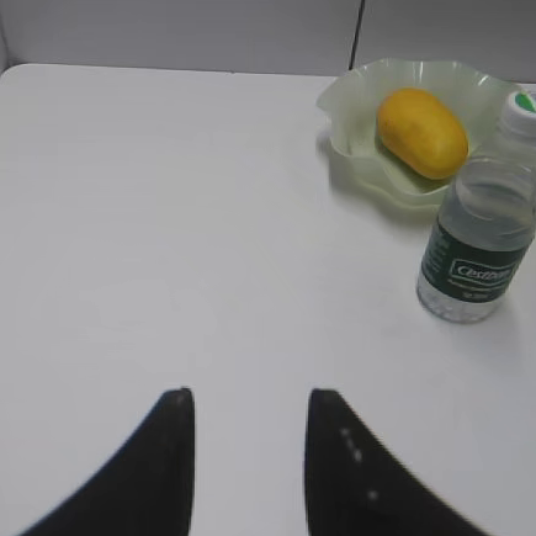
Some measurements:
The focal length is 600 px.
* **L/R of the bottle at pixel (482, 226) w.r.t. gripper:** Right
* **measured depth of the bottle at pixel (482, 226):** 0.386 m
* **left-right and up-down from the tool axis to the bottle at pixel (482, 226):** Right 0.152 m; down 0.035 m
